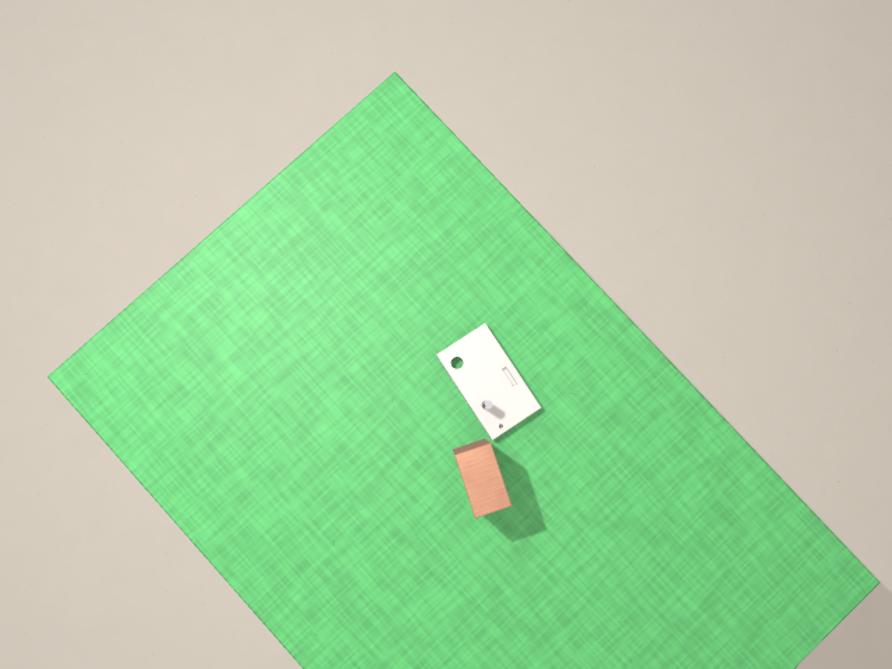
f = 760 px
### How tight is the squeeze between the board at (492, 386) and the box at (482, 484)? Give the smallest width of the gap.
Roughly 5 millimeters

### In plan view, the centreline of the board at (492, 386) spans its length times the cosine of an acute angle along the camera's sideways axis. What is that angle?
Roughly 57°

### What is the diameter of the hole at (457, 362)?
Roughly 13 millimeters

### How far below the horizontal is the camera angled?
Roughly 84°

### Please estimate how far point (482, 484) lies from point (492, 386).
Roughly 127 millimeters

